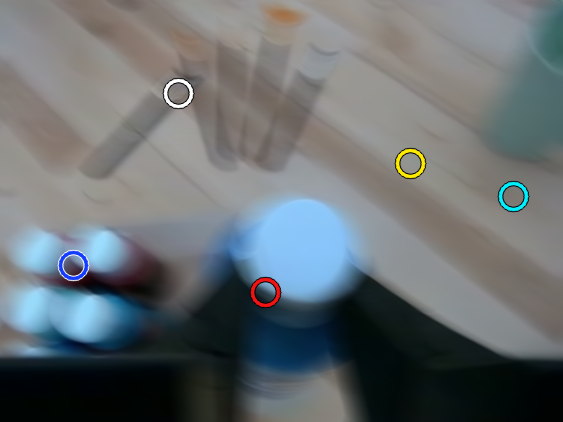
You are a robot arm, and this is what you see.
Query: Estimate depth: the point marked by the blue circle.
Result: approximately 242 mm
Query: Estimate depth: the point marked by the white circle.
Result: approximately 389 mm
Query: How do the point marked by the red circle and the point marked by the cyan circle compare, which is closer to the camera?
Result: the point marked by the red circle
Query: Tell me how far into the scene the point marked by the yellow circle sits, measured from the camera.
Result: approximately 347 mm
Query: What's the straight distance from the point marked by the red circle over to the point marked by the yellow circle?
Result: approximately 289 mm
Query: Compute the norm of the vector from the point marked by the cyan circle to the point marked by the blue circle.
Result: approximately 339 mm
